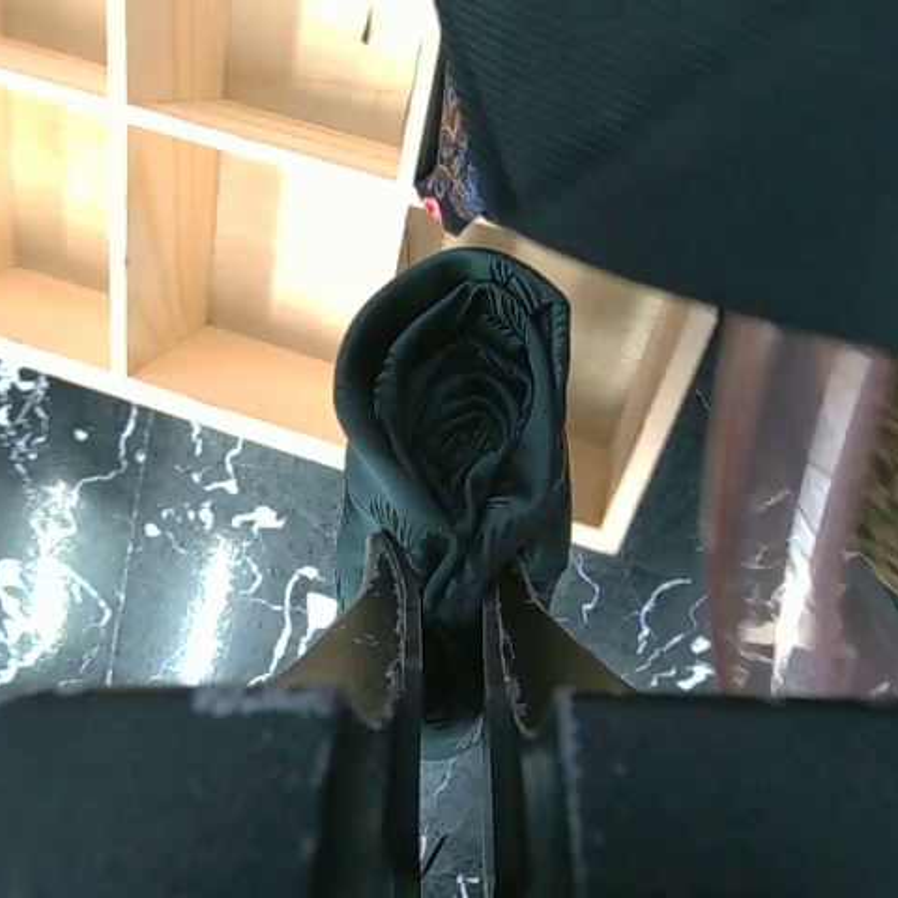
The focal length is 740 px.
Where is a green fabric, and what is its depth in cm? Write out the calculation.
Position in the image: (453, 356)
Edges: (450, 251), (455, 751)
Apparent size = √((455 - 450)² + (751 - 251)²) = 500 px
Actual size ≈ 9.1 cm
Distance from the camera = focal length × actual size / apparent size = 740 × 9.1 / 500 = 13.5 cm
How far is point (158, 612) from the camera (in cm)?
33.8
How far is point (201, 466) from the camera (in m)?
0.29
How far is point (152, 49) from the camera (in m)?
0.20
